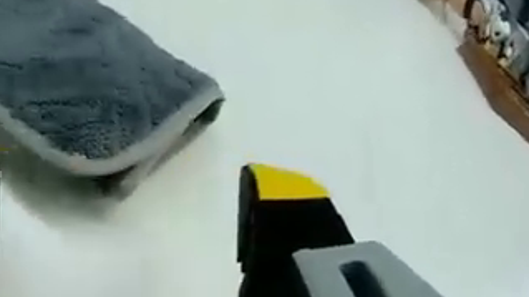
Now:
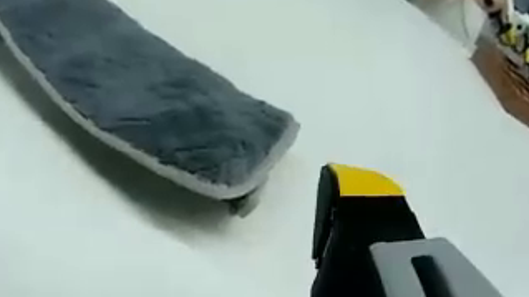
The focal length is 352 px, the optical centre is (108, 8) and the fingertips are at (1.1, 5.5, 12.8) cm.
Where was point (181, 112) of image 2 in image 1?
[58, 60]
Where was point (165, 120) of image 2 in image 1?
[33, 67]
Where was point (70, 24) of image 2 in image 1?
out of view
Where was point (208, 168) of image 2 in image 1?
[59, 130]
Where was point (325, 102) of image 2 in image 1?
[279, 86]
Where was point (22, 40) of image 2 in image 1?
out of view
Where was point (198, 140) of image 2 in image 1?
[64, 94]
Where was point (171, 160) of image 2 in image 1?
[21, 114]
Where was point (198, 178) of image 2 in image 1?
[46, 141]
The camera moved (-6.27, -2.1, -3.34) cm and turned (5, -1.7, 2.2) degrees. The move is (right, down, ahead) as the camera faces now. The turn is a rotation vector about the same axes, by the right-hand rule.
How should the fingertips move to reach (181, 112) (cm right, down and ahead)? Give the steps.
Same point in image 1: (58, 60)
Lens distortion: small
Without the rotation = (58, 60) rotated by (-5, 1.7, -2.2) degrees = (71, 93)
Disparity in x = 71 - 181 = -110 px
Pixels from centre = 71 - 108 = -37 px
Depth = (focal length * move right - pixels from centre * move ahead) / disparity = (352 * (-6.27) - (-37) * (-3.34)) / (-110) = (-2207.04 - 123.58) / (-110) = -2330.62 / (-110) = 21.2 cm
Right of the camera ~ 4.7 cm
Down from the camera ~ 6.6 cm
Offset = (right, down, depth) - fingertips = (4.7, 6.6, 21.2) - (1.1, 5.5, 12.8) = (3.6, 1.1, 8.4) cm
Between the fingers? no
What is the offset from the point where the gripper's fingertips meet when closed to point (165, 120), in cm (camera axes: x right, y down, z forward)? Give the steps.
Same point in image 1: (33, 67)
Lens distortion: small
Without the rotation = (33, 67) rotated by (-5, 1.7, -2.2) degrees = (45, 101)
Disparity in x = 45 - 165 = -120 px
Pixels from centre = 45 - 108 = -63 px
Depth = (focal length * move right - pixels from centre * move ahead) / disparity = (352 * (-6.27) - (-63) * (-3.34)) / (-120) = (-2207.04 - 210.42) / (-120) = -2417.46 / (-120) = 20.1 cm
Right of the camera ~ 3.4 cm
Down from the camera ~ 6.7 cm
Offset = (right, down, depth) - fingertips = (3.4, 6.7, 20.1) - (1.1, 5.5, 12.8) = (2.3, 1.2, 7.3) cm
Between the fingers? no
